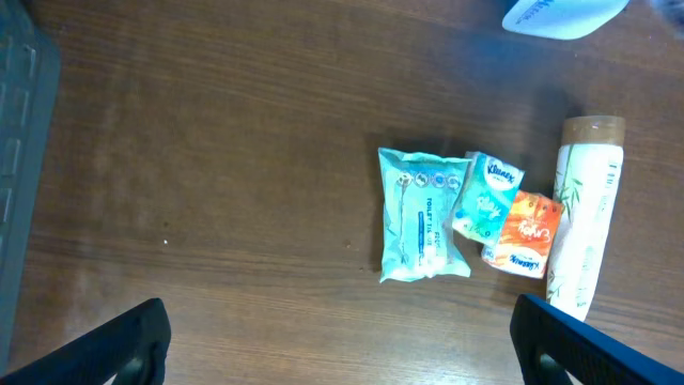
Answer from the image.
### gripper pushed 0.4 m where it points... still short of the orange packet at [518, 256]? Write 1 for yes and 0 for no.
0

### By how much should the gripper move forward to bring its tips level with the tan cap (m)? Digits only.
0.229

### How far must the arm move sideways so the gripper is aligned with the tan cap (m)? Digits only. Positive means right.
+0.229

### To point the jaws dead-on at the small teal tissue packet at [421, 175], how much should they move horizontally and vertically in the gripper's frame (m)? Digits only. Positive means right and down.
(+0.069, +0.048)

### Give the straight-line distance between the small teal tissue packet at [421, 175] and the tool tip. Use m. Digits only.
0.226

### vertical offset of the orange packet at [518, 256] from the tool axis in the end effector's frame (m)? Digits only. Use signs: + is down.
+0.123

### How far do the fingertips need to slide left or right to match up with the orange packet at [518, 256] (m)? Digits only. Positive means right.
+0.165

